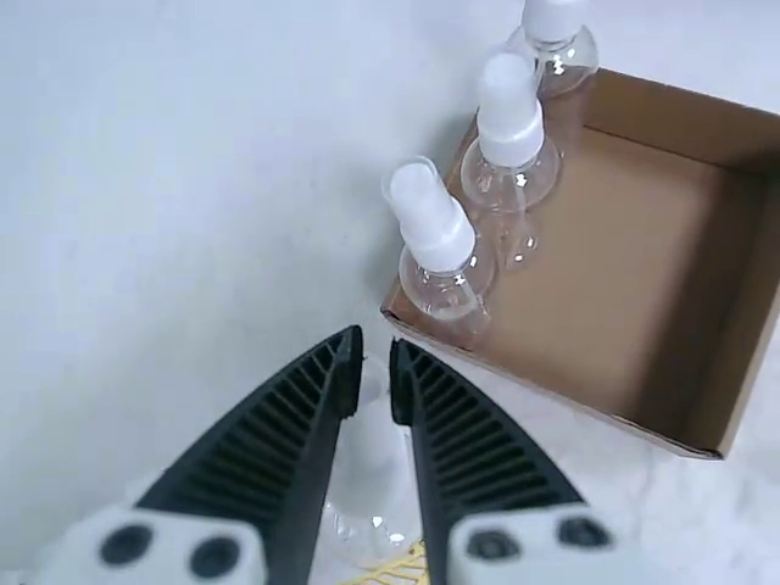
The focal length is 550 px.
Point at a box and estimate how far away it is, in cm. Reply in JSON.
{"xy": [635, 244], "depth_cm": 31.7}
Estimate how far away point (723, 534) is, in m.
0.262
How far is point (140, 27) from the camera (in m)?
0.425
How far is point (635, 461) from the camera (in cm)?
27.6
